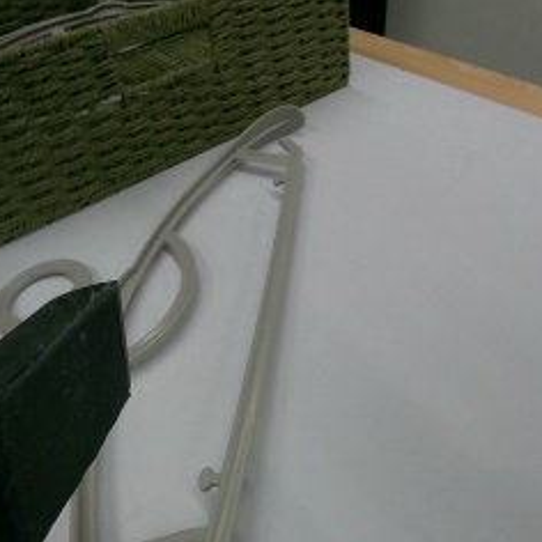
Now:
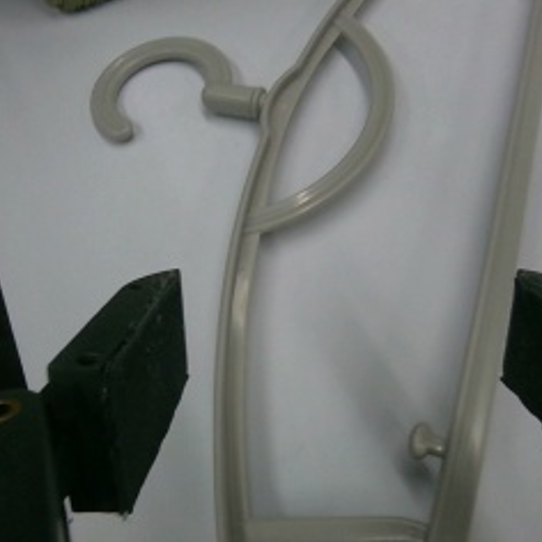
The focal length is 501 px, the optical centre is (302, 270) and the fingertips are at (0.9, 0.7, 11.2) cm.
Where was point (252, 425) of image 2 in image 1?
[104, 503]
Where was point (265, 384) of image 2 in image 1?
[114, 473]
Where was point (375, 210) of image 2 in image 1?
[189, 346]
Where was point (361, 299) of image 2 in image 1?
[180, 405]
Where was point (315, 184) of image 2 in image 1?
[147, 336]
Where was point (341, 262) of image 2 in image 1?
[167, 384]
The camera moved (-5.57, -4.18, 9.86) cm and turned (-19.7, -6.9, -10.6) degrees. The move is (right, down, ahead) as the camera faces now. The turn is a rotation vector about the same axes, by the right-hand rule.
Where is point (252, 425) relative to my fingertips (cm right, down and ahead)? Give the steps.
In image 1: (104, 503)
Lens distortion: small
Corrected for the turn = (104, 503) rotated by (19.7, 6.9, 10.6) degrees = (164, 282)
Shift in y = 282 - 425 = -143 px
Pixels from centre = 282 - 270 = 12 px
Depth = (focal length × move down - pixels from centre × move ahead) / shift = (501 × (-4.18) - 12 × 9.86) / (-143) = (-2094.18 - 118.32) / (-143) = -2212.5 / (-143) = 15.5 cm
Right of the camera = (x - centre x) × depth / focal length = (252 - 302) × 15.5 / 501 = -1.5 cm
Down from the camera = (y - centre y) × depth / focal length = (425 - 270) × 15.5 / 501 = 4.8 cm
Offset = (right, down, depth) - fingertips = (-1.5, 4.8, 15.5) - (0.9, 0.7, 11.2) = (-2.4, 4.1, 4.3) cm
Is that point where the fingertips would close? no
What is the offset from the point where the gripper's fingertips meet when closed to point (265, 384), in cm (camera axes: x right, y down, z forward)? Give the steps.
In image 1: (114, 473)
Lens distortion: small
Corrected for the turn = (114, 473) rotated by (19.7, 6.9, 10.6) degrees = (174, 259)
Shift in y = 259 - 384 = -125 px
Pixels from centre = 259 - 270 = -11 px
Depth = (focal length × move down - pixels from centre × move ahead) / shift = (501 × (-4.18) - (-11) × 9.86) / (-125) = (-2094.18 - (-108.46)) / (-125) = -1985.72 / (-125) = 15.9 cm
Right of the camera = (x - centre x) × depth / focal length = (265 - 302) × 15.9 / 501 = -1.2 cm
Down from the camera = (y - centre y) × depth / focal length = (384 - 270) × 15.9 / 501 = 3.6 cm
Offset = (right, down, depth) - fingertips = (-1.2, 3.6, 15.9) - (0.9, 0.7, 11.2) = (-2.1, 2.9, 4.7) cm
Is that point where the fingertips would close? no
